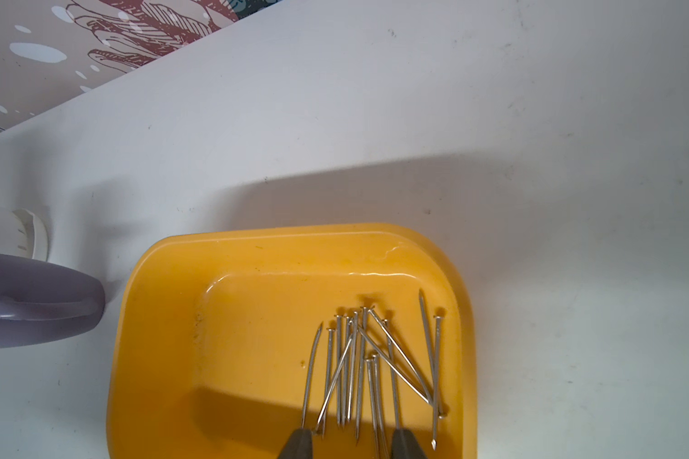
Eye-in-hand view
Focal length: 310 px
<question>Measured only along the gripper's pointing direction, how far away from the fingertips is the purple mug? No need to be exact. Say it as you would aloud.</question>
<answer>Fifteen centimetres.</answer>
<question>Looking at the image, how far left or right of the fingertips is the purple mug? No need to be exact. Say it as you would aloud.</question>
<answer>Twenty-nine centimetres left.</answer>
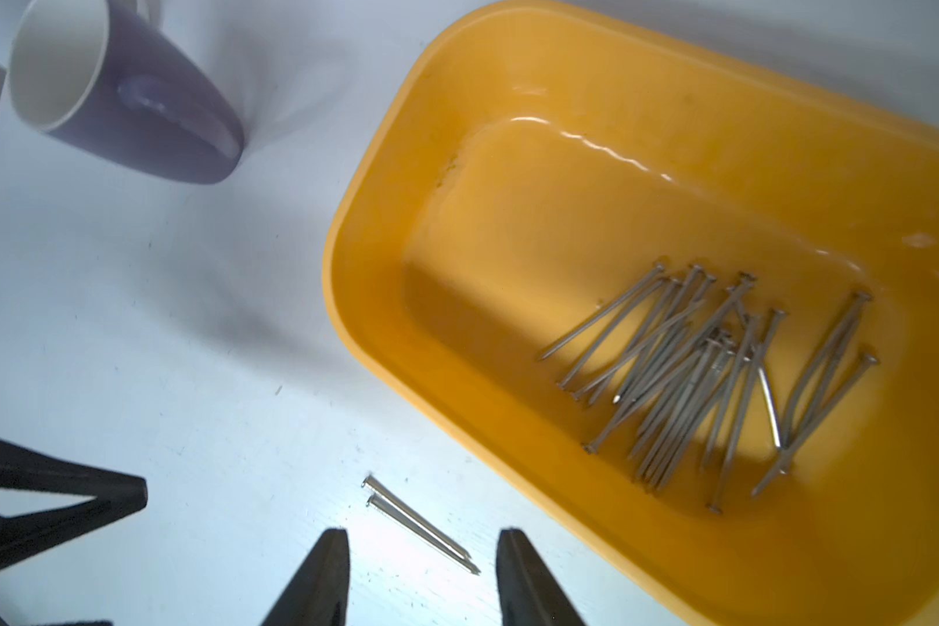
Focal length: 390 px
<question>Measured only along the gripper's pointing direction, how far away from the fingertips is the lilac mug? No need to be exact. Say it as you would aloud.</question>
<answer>Sixteen centimetres.</answer>
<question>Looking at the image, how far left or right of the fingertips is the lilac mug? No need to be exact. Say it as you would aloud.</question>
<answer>Sixteen centimetres left.</answer>
